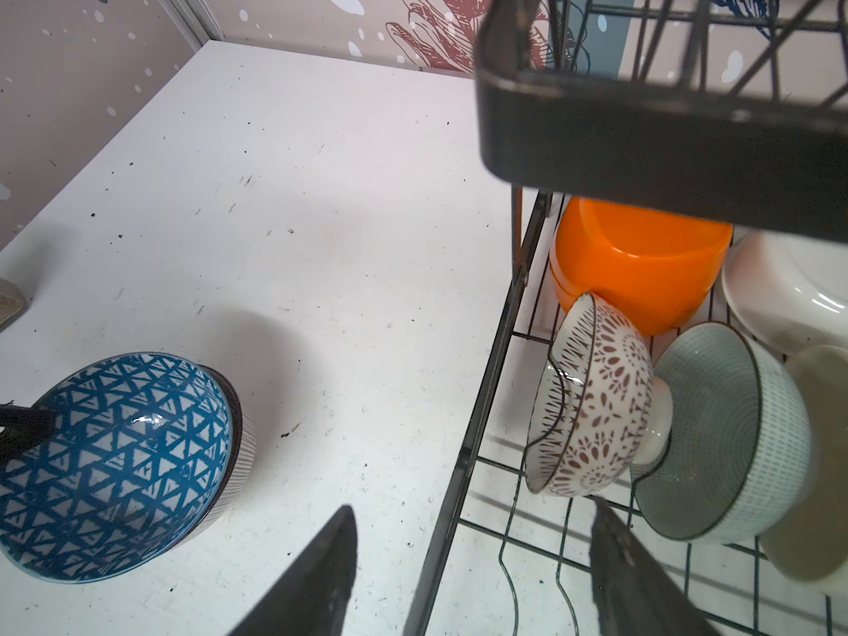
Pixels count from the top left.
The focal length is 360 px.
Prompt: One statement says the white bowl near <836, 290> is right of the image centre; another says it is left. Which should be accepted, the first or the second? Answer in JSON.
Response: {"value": "the first"}

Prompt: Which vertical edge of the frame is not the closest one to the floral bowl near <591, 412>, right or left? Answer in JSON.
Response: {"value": "left"}

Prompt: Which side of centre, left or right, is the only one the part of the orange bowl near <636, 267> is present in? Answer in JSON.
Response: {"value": "right"}

